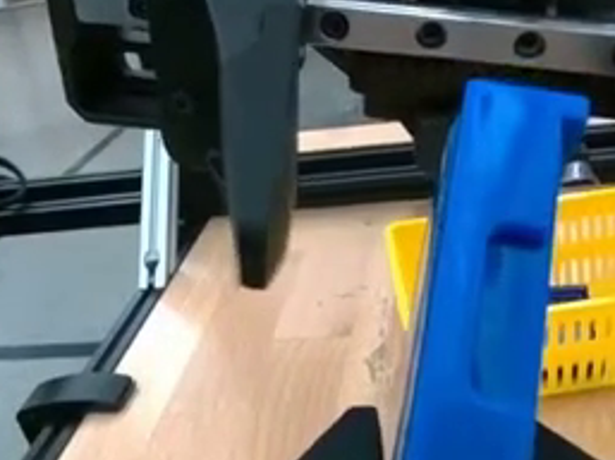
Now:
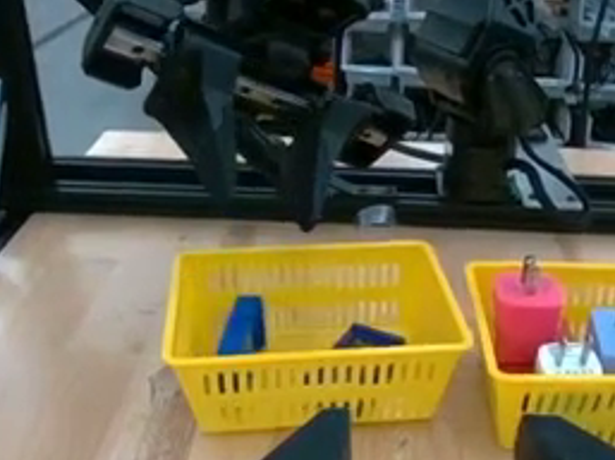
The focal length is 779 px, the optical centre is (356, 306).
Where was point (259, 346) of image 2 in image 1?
hidden
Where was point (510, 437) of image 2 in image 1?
out of view
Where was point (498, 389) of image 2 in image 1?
out of view
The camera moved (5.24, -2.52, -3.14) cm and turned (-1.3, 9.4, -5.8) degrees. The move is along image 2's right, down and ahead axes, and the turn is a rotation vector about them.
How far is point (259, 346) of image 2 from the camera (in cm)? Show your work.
Match in image 1: hidden, so can't triangulate
Depth ≈ 44.4 cm
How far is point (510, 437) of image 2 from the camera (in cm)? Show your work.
Match in image 1: out of view, so can't triangulate
Depth ≈ 39.3 cm
